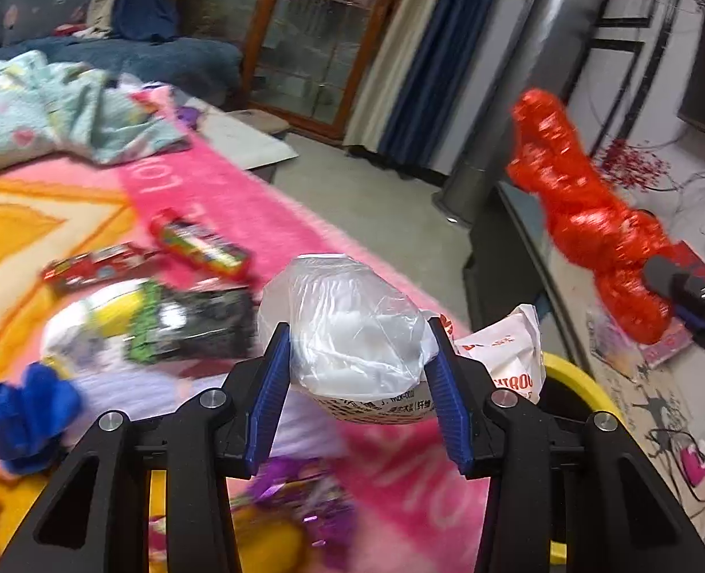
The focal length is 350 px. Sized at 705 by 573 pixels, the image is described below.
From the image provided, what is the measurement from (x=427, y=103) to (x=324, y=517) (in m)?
2.001

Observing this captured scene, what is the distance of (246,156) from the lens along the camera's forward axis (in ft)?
2.512

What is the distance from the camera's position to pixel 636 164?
76.2 centimetres

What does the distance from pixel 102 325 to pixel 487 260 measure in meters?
1.196

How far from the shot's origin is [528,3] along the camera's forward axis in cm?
118.0

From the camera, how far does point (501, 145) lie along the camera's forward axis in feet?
5.187

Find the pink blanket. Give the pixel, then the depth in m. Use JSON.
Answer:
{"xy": [240, 205], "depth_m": 0.349}

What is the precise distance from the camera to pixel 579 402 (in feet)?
1.270

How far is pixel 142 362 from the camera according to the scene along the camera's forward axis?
162 millimetres

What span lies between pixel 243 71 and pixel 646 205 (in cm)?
242.1

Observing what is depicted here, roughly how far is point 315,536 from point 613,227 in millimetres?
215

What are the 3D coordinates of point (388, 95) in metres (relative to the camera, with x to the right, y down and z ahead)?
(0.205, -1.067, 1.771)

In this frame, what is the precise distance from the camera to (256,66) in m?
2.066

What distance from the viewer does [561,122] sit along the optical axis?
0.470 ft

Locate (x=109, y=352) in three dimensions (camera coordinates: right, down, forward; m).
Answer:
(-0.134, 0.040, 0.159)

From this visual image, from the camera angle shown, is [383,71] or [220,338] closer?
[220,338]

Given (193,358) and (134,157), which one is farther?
(134,157)

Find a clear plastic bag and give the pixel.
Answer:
[349,325]

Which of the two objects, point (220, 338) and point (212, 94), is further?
point (212, 94)
